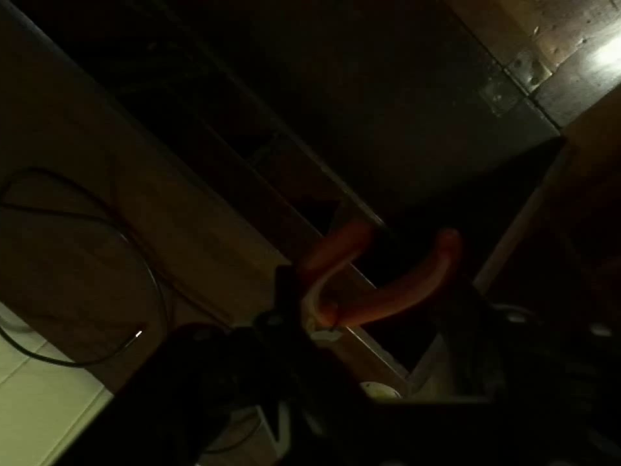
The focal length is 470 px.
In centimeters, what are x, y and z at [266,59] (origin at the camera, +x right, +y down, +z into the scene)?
(-5.4, -21.2, 57.7)

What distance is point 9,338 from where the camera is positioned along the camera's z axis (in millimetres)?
467

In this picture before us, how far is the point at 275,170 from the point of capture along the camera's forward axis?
0.626 meters

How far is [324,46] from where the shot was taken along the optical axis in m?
0.560

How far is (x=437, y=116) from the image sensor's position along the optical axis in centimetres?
57.2

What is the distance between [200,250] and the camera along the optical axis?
411mm

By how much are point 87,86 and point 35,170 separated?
9.9cm

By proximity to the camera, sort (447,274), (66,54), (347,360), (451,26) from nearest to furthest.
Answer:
(447,274), (66,54), (347,360), (451,26)

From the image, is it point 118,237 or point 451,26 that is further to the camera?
point 451,26

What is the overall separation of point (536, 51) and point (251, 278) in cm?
39.1

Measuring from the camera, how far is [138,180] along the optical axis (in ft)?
1.288

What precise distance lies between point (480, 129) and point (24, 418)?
0.577 metres

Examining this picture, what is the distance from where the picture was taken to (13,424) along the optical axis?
435mm

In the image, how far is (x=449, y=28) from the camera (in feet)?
1.739

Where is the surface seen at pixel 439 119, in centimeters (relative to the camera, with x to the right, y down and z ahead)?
(15.1, -13.4, 57.2)

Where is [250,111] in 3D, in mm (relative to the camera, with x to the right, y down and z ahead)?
(-77, -154, 599)

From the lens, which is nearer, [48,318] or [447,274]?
[447,274]

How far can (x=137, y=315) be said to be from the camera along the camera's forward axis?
1.497 ft

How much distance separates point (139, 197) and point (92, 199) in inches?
1.78

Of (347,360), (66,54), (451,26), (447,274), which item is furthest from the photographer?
(451,26)

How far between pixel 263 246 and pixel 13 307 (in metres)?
0.292

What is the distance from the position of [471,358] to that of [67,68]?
0.364 metres

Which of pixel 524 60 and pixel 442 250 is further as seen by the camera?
pixel 524 60
